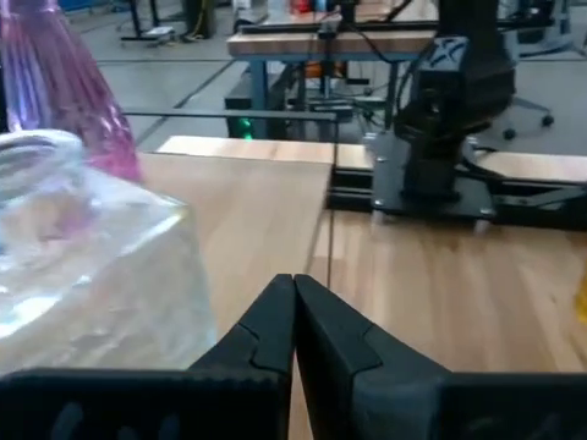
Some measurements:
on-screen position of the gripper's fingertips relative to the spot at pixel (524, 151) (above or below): below
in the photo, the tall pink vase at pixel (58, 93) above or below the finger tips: above
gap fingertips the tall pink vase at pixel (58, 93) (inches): 7.2
